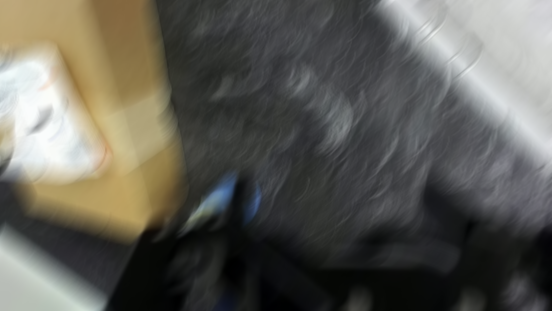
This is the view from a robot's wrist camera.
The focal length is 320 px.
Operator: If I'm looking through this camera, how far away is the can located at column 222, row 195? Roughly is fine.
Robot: The camera's distance to the can located at column 222, row 195 comes out to 16 inches.
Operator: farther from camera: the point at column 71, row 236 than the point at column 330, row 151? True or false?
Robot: True
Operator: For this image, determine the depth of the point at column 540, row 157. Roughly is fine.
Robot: Along the camera's viewing axis, the point at column 540, row 157 is 12 inches out.
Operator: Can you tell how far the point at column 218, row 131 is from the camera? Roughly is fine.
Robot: From the look of it, the point at column 218, row 131 is 16 inches from the camera.
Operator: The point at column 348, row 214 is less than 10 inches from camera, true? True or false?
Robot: False
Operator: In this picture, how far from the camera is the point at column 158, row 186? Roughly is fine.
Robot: The picture puts the point at column 158, row 186 at a depth of 17 inches.
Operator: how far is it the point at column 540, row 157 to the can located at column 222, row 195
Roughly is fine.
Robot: Going straight from the point at column 540, row 157 to the can located at column 222, row 195 covers 14 inches.
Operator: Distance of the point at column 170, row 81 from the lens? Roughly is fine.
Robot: The point at column 170, row 81 appears at a camera distance of 15 inches.
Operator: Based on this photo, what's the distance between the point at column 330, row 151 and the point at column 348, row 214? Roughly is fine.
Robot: The estimated distance from the point at column 348, row 214 to the point at column 330, row 151 is 4 inches.
